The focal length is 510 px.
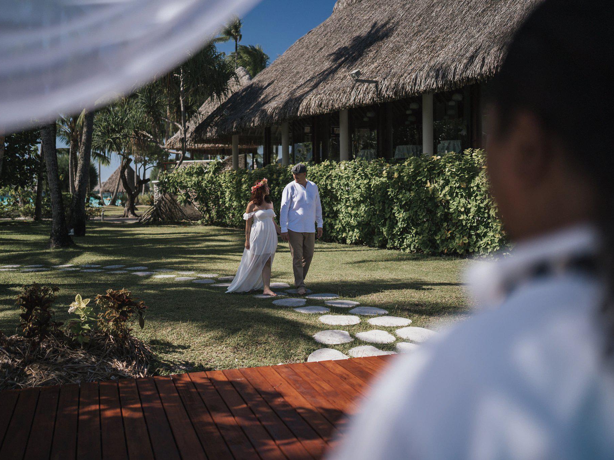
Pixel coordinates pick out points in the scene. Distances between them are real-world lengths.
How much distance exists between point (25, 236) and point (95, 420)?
15541mm

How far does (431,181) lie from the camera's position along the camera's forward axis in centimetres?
1011

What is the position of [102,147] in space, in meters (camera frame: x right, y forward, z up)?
(-11.34, 28.21, 4.56)

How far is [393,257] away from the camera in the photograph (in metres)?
10.3

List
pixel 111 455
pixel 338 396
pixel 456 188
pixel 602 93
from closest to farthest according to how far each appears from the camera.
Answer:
pixel 602 93 → pixel 111 455 → pixel 338 396 → pixel 456 188

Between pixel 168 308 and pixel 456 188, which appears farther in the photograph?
pixel 456 188

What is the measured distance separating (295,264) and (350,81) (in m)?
7.53

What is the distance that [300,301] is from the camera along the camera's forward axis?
21.1ft

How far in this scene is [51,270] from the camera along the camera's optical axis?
360 inches

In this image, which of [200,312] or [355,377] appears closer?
[355,377]

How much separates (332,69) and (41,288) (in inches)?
467

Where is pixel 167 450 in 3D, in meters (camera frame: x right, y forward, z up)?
(-0.69, 2.51, -1.09)

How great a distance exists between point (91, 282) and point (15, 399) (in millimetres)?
5066

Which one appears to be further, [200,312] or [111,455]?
[200,312]

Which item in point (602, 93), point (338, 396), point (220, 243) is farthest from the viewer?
point (220, 243)

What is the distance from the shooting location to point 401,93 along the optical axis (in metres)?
11.5

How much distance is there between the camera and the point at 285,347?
15.2ft

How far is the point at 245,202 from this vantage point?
1740cm

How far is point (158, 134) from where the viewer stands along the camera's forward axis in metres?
24.8

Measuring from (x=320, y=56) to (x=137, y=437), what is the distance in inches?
622

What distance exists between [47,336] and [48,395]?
103 centimetres

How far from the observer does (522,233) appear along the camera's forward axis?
562 mm

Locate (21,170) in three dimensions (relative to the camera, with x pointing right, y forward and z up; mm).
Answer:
(-10630, 18878, 2223)
